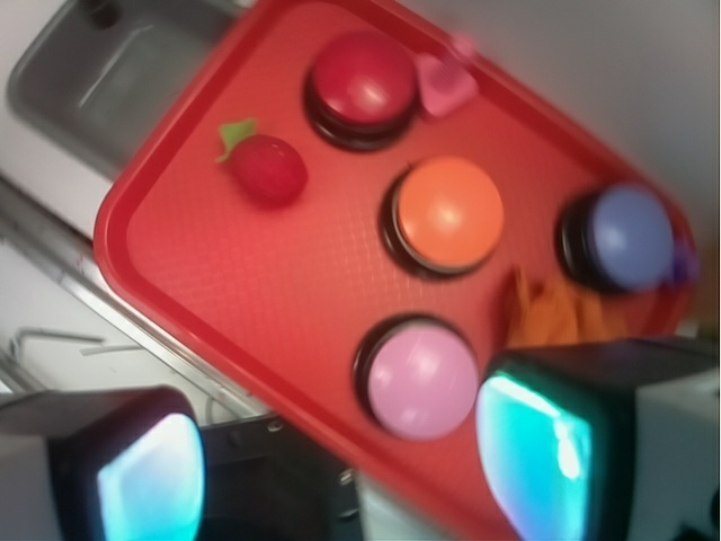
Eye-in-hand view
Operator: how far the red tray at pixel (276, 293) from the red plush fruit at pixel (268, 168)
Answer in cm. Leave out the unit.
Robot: 8.6
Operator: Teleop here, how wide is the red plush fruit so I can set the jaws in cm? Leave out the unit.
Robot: 5.1
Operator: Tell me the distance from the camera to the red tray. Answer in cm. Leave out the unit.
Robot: 26.3
